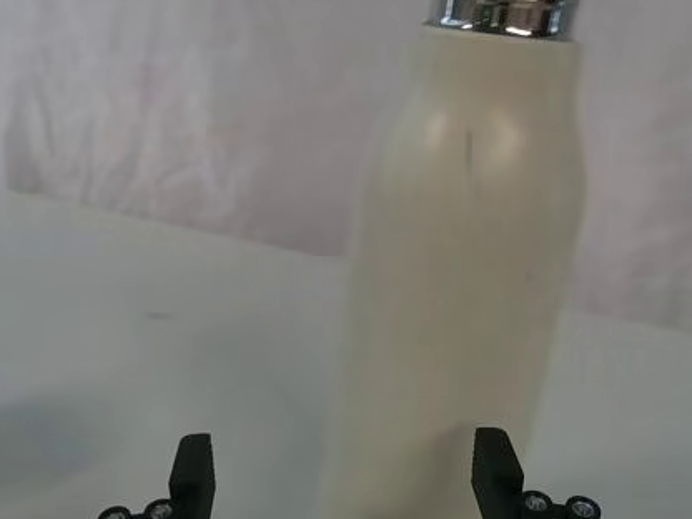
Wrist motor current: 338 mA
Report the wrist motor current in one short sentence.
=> The wrist motor current is 338 mA.
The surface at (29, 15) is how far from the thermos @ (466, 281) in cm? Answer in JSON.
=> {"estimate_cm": 64.1}
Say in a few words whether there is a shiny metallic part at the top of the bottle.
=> Yes, there is.
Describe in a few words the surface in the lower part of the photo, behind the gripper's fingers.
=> A plain, whitish surface
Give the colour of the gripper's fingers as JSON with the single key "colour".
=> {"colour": "black"}
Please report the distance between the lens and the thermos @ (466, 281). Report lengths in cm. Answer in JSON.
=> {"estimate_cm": 17.5}
